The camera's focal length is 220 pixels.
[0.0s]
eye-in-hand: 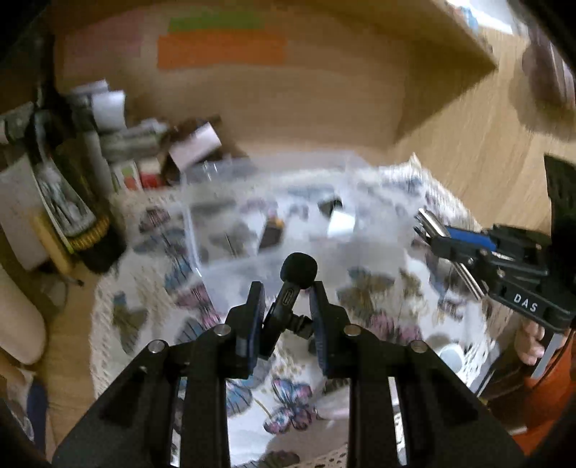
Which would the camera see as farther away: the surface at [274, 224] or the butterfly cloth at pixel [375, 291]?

surface at [274, 224]

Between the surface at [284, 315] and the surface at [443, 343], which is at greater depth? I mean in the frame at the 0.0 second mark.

surface at [443, 343]

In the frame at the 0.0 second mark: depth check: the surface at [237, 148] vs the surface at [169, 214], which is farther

surface at [237, 148]

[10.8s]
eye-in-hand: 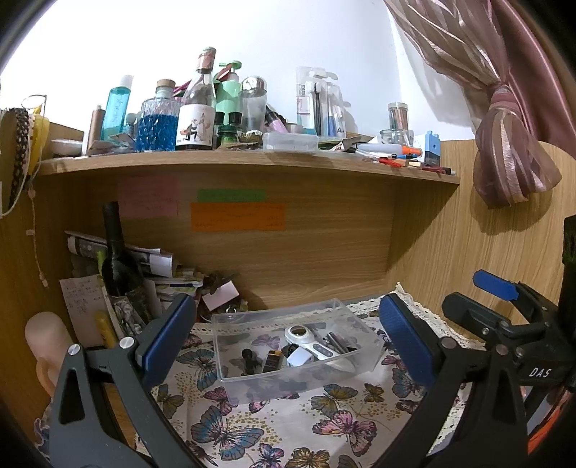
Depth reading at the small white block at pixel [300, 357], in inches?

12.8

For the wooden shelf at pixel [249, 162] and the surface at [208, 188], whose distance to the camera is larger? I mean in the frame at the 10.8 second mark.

surface at [208, 188]

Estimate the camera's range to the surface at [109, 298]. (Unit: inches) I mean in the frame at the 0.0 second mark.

7.0

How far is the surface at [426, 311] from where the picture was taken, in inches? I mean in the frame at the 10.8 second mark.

17.2

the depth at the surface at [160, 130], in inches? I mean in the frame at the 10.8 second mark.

9.2

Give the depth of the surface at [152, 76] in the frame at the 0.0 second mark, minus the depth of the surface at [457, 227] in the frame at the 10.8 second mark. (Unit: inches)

-5.7

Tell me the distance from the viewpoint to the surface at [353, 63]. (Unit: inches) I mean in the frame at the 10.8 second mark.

18.5

